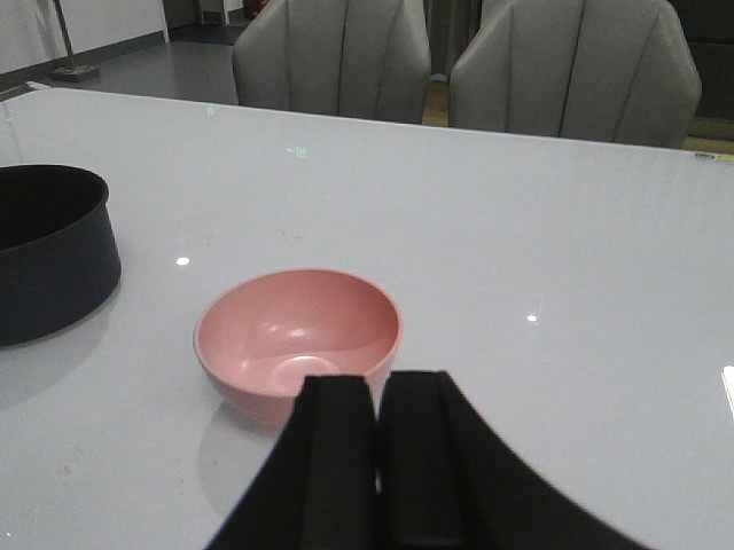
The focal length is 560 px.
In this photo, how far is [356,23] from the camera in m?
1.33

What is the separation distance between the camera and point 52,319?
1.444 ft

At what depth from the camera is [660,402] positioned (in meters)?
0.39

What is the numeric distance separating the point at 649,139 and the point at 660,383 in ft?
2.79

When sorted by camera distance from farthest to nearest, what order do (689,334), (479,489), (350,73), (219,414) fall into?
(350,73), (689,334), (219,414), (479,489)

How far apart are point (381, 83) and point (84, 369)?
105.4 cm

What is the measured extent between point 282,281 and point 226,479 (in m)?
0.14

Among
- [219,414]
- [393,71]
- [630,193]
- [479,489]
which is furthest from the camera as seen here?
[393,71]

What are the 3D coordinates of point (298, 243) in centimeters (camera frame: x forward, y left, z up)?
(57.5, 6.7, 1.8)

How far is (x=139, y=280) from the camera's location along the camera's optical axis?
0.51 m

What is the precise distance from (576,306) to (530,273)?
0.190 ft

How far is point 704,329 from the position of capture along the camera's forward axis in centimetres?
46.2

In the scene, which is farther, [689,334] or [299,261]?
[299,261]

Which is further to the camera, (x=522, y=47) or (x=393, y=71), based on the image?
(x=393, y=71)

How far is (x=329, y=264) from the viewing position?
1.777 ft

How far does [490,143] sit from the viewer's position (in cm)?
82.6

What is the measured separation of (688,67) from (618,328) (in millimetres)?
812

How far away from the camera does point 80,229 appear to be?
430 mm

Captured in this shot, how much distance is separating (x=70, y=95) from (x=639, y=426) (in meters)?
1.04

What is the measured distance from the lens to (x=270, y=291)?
1.366 ft

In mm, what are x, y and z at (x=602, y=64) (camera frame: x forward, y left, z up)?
(1153, -482, 399)

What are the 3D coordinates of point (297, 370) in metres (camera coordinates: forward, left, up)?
(0.406, 0.048, -0.079)

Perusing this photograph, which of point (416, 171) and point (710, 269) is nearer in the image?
point (710, 269)
